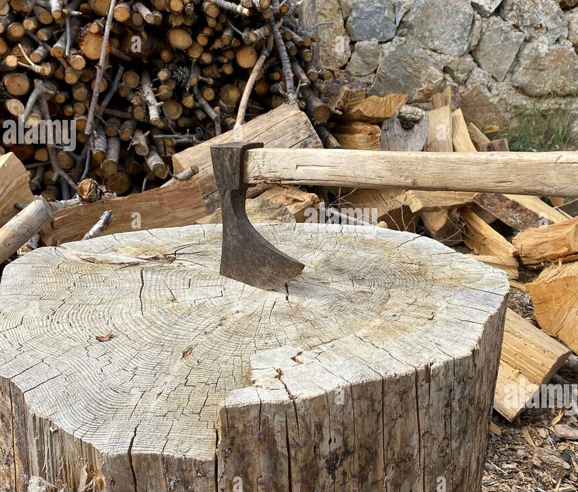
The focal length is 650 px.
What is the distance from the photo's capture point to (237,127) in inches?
142

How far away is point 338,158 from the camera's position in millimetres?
1732

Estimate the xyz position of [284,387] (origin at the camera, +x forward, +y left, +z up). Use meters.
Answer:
(1.23, 0.01, -0.27)

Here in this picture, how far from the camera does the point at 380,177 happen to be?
170 centimetres

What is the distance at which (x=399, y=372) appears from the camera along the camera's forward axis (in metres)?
1.29

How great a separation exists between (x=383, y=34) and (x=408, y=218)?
5.42 ft

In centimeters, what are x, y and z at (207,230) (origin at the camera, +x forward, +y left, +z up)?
(231, 28, 5)

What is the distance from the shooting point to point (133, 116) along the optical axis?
12.2 ft

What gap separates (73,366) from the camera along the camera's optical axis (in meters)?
1.37

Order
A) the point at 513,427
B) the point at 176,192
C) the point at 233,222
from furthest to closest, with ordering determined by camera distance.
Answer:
the point at 176,192, the point at 513,427, the point at 233,222

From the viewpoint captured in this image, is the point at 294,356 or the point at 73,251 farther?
the point at 73,251

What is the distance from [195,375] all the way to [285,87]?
112 inches

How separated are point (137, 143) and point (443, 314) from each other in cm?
251

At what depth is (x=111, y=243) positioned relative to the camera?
2106mm

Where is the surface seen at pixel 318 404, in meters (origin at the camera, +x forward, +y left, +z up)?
(1.22, -0.06, -0.30)

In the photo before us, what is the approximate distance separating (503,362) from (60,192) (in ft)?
8.36

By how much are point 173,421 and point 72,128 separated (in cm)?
273

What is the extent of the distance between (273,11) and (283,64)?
0.30m

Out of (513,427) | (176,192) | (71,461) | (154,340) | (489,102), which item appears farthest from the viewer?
(489,102)

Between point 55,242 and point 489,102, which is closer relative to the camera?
point 55,242

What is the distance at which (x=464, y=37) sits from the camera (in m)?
4.90

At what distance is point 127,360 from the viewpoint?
1397 mm

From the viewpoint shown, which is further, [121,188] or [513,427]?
[121,188]
